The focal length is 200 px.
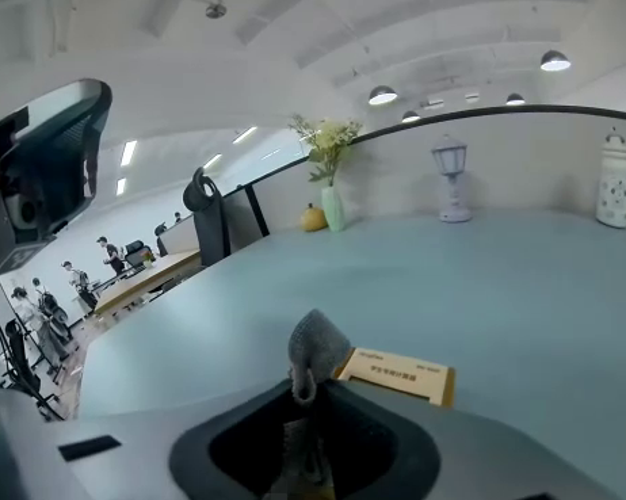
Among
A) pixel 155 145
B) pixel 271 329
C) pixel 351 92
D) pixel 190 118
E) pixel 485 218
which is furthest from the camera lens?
pixel 351 92

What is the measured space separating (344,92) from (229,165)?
4.280 m

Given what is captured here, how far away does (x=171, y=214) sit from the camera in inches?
212.48

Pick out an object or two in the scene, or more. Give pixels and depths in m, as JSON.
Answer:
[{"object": "calculator", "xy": [401, 378], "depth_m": 0.110}, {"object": "grey cloth", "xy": [316, 334], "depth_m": 0.098}]

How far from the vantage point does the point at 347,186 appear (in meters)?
0.665

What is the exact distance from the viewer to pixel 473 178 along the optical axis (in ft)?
1.460

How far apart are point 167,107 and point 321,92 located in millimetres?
3418

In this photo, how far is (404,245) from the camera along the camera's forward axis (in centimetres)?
37.9

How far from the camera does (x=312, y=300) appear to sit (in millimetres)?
296

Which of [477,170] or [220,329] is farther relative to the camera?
[477,170]

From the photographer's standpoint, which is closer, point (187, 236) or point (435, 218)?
point (435, 218)

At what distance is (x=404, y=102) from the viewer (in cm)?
498.4

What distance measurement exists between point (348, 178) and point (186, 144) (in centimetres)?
554.1

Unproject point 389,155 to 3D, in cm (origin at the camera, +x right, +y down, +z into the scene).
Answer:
(21.7, -27.6, 55.2)

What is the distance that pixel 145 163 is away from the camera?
402.3 centimetres

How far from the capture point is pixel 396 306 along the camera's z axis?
0.227 m

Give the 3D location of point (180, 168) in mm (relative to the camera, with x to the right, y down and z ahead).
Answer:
(-3697, -2386, 5105)

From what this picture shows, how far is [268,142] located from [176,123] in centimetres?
382.3
